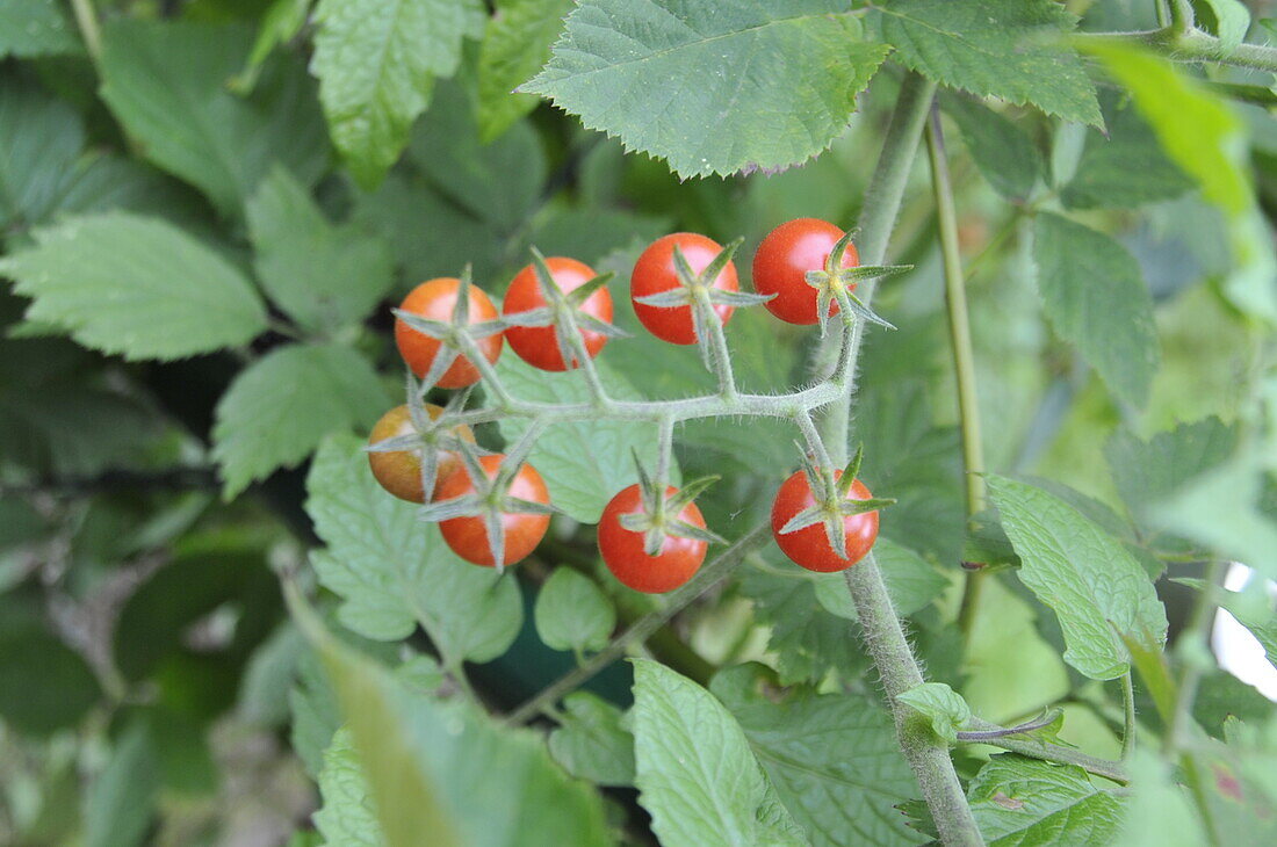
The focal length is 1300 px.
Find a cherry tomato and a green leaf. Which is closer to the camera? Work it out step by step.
Cherry tomato: at (512, 522), depth ≈ 22.2 cm
Green leaf: at (401, 566), depth ≈ 26.9 cm
Compare the depths: 22.2 < 26.9
Answer: cherry tomato
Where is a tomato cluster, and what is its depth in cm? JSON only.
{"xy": [545, 341], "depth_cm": 22.6}
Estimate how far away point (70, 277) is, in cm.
30.7
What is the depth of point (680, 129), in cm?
23.4
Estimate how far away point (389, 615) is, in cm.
26.5
